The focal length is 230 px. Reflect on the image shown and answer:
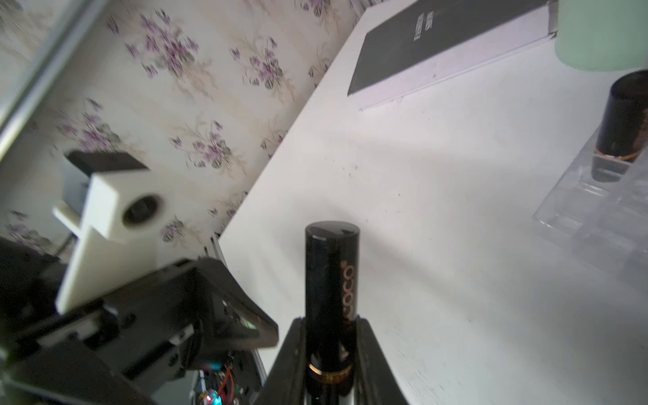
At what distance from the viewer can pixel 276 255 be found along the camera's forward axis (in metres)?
0.412

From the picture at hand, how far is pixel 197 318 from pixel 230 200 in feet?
1.590

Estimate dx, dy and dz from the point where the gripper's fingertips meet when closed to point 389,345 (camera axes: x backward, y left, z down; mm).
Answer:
(-137, -64, 86)

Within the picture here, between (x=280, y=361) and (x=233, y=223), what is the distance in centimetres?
55.7

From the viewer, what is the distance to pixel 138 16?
42.8 cm

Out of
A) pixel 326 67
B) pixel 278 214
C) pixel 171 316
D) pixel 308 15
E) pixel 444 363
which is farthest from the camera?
pixel 326 67

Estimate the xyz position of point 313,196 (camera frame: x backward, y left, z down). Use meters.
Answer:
(-0.416, 0.023, -0.008)

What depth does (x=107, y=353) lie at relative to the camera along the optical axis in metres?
0.132

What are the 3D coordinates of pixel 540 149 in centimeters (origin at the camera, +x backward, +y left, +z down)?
(-22.2, -21.0, -4.8)

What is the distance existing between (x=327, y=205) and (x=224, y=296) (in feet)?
0.774

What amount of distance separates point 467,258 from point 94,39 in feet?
2.201

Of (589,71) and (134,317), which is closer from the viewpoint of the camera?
(134,317)

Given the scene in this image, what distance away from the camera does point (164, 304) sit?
0.158 metres

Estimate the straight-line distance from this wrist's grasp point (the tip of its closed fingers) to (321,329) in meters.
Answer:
0.018

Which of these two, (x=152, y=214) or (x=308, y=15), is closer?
(x=152, y=214)

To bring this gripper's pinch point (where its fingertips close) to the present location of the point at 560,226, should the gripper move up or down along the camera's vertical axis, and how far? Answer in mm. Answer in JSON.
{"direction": "up", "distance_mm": 31}

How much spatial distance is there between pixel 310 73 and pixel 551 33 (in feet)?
1.670

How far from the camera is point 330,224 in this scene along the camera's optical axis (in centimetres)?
8.7

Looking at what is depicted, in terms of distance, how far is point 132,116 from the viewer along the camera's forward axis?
1.544 feet

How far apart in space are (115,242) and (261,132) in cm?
52.8

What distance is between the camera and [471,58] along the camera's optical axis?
301 millimetres

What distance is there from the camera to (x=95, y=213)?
0.114m

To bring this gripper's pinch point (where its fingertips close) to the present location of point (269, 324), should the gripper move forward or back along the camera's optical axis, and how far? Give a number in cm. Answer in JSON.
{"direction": "forward", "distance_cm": 6.0}

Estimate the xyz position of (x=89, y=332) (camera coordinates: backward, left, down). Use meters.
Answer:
(-0.128, 0.134, 0.069)

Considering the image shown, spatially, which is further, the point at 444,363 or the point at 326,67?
the point at 326,67

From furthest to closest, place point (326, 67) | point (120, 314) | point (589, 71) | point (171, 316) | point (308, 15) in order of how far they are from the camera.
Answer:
point (326, 67), point (308, 15), point (589, 71), point (171, 316), point (120, 314)

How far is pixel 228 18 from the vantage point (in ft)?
1.645
